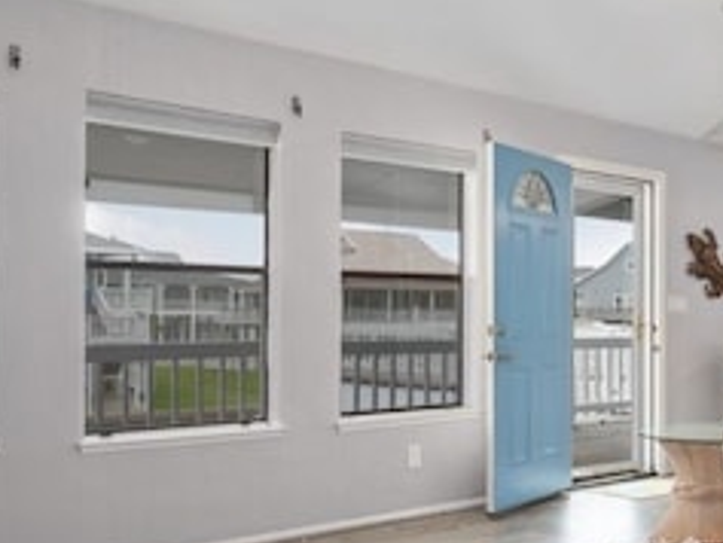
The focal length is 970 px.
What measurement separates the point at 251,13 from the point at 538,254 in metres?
2.08

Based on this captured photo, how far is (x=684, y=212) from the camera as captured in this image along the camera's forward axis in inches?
260

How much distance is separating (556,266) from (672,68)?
1.42m

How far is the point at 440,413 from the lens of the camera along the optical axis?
18.1 ft

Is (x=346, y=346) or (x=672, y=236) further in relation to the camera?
(x=672, y=236)

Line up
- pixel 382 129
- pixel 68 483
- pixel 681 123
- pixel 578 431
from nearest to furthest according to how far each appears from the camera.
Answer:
pixel 68 483
pixel 382 129
pixel 681 123
pixel 578 431

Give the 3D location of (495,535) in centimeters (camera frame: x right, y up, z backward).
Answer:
(69, -134, -482)

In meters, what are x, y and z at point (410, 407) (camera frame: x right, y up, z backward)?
(0.30, -0.78, -5.55)

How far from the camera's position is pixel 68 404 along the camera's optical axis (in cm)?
447

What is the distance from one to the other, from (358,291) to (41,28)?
192 centimetres

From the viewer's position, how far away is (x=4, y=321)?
14.3 feet

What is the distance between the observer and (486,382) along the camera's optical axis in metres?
5.60

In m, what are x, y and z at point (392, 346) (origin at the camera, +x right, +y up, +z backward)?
(0.20, -0.43, -5.53)

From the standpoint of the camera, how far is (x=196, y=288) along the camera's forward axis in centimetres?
490

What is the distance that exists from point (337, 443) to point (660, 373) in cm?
253

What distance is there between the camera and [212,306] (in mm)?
4945

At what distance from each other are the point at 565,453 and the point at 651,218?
1.82m

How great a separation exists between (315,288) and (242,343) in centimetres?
45

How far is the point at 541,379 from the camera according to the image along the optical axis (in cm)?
565

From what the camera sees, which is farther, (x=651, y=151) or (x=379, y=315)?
(x=651, y=151)

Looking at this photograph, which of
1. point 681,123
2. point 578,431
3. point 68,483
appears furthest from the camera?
point 578,431

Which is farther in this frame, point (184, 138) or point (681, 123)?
point (681, 123)

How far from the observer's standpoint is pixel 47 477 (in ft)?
14.4
